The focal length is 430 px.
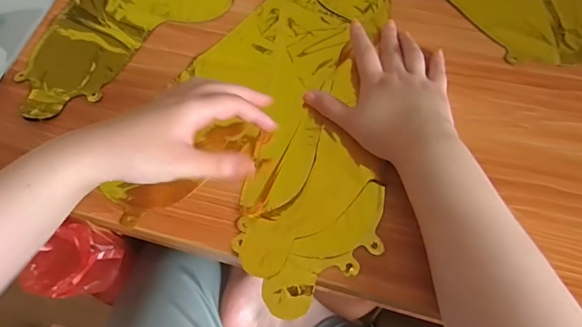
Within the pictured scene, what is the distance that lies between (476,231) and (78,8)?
493 millimetres

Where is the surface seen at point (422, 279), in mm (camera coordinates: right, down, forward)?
(102, 90, 350)

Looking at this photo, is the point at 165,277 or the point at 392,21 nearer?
the point at 392,21

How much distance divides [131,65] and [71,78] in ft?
0.218

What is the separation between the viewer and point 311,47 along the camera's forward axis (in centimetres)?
46.6

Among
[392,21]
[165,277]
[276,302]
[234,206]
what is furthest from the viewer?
[165,277]

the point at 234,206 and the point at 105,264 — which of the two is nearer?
the point at 234,206

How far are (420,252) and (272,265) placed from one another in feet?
0.395

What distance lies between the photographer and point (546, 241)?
37.4cm

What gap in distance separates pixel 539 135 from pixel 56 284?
21.46 inches

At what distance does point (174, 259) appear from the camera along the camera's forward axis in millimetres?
580

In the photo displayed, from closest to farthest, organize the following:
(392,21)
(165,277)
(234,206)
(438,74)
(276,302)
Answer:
(276,302)
(234,206)
(438,74)
(392,21)
(165,277)

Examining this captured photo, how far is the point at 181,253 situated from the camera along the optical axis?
58.7 centimetres

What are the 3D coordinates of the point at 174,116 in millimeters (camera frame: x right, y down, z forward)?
(-89, -36, 323)

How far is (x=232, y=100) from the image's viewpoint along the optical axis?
354mm

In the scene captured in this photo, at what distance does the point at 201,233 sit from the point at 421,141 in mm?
202

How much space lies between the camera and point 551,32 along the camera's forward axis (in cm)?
46.5

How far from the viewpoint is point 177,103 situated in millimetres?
326

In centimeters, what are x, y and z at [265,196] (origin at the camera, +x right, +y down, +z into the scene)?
(-2.4, 2.9, 39.1)

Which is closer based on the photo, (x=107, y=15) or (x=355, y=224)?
(x=355, y=224)

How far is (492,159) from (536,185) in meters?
0.041

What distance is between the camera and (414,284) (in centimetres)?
35.0

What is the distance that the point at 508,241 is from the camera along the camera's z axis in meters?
0.306
